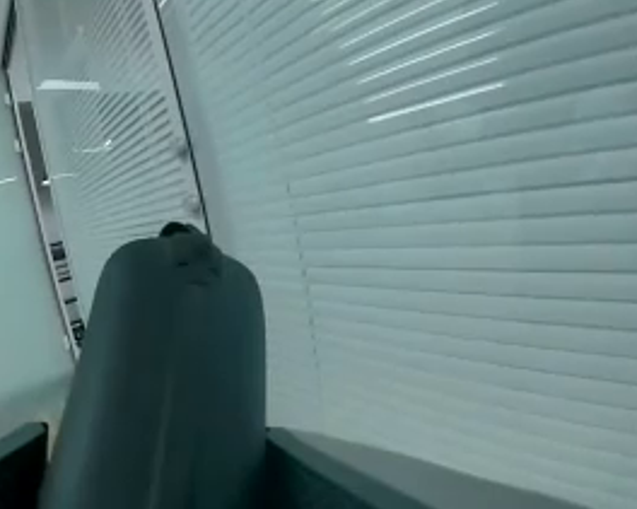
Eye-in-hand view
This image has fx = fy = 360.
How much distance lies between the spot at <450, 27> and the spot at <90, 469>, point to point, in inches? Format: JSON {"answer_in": 14.2}
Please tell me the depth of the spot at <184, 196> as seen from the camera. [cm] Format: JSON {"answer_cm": 58.3}
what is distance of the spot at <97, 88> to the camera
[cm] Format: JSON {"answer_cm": 69.3}
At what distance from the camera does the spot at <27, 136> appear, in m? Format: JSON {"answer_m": 1.461}
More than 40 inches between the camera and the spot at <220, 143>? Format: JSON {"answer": false}
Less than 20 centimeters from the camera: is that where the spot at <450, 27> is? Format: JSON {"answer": false}
